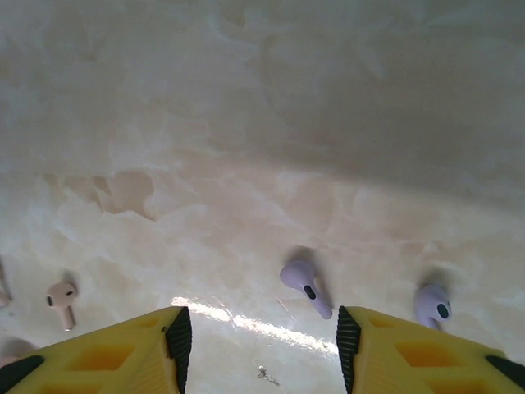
[INFO] approach-axis distance from the fingertips to the pale pink earbud at (62, 296): 3 inches.
[INFO] approach-axis distance from the fingertips to the lilac earbud at (305, 284): 2 inches.
[INFO] the pale pink earbud at (62, 296) left/right of gripper: Left.
